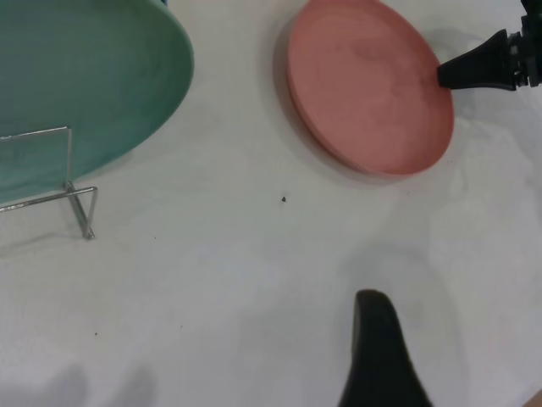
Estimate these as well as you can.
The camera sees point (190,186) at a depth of 40.5 centimetres.
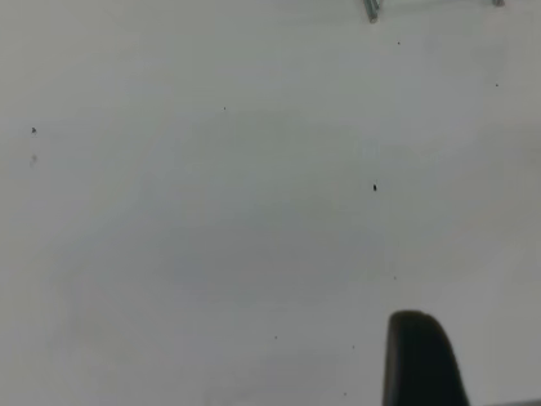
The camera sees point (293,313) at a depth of 43.8 centimetres.
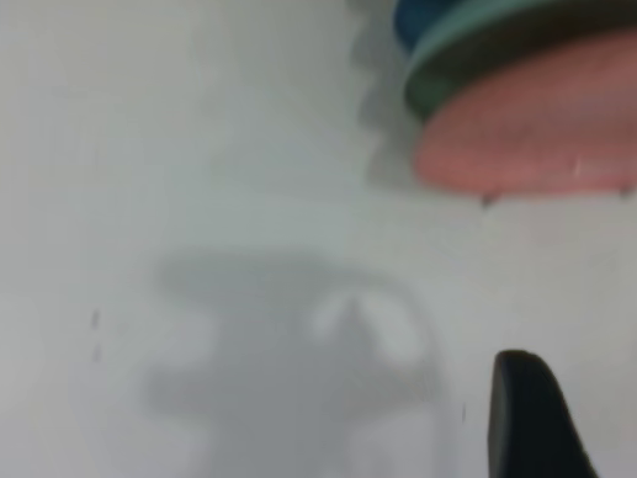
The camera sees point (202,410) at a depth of 42.8 centimetres.
